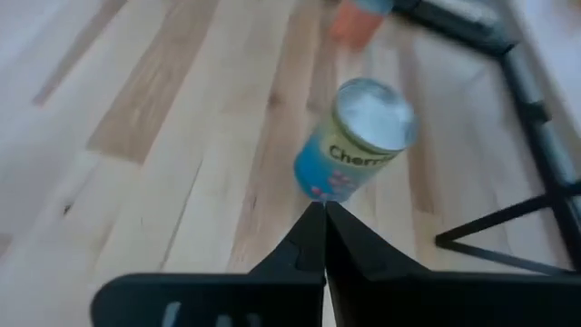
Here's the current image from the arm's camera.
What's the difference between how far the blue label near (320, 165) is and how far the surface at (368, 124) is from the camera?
approximately 4 cm
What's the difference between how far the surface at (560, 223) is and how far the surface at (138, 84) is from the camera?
approximately 10 cm
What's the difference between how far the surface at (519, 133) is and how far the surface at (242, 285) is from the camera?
approximately 42 cm
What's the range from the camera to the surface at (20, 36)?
approximately 26 cm
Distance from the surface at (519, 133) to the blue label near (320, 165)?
approximately 39 cm
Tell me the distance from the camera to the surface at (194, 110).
approximately 29 cm
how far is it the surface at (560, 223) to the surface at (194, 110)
approximately 47 cm
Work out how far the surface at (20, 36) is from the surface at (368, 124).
approximately 32 cm
